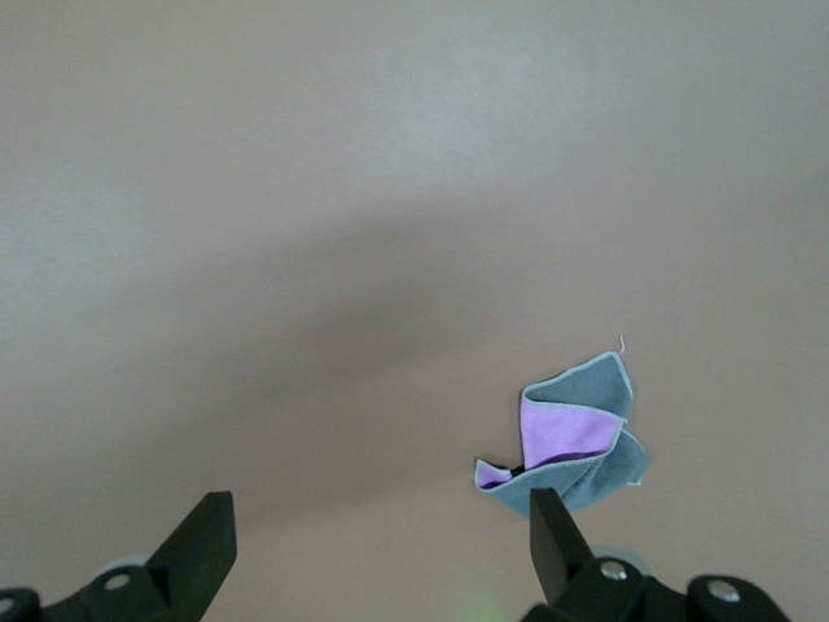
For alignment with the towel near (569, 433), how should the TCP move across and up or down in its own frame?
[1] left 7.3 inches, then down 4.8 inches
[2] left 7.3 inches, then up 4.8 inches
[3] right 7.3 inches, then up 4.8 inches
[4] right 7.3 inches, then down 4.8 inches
4
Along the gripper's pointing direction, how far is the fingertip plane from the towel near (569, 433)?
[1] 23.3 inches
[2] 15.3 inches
2
